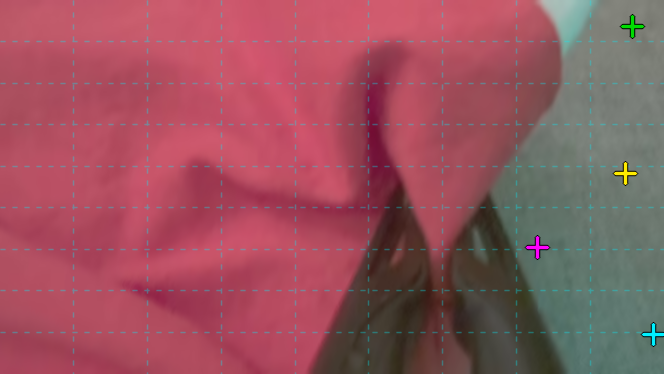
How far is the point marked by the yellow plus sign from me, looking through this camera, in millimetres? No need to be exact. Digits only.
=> 148
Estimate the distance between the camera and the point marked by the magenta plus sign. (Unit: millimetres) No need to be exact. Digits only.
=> 144
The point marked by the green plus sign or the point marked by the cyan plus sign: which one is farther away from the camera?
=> point marked by the green plus sign
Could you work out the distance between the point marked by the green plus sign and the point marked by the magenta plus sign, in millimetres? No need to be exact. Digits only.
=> 87
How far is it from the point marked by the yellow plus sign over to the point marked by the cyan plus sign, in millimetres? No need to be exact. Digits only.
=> 45
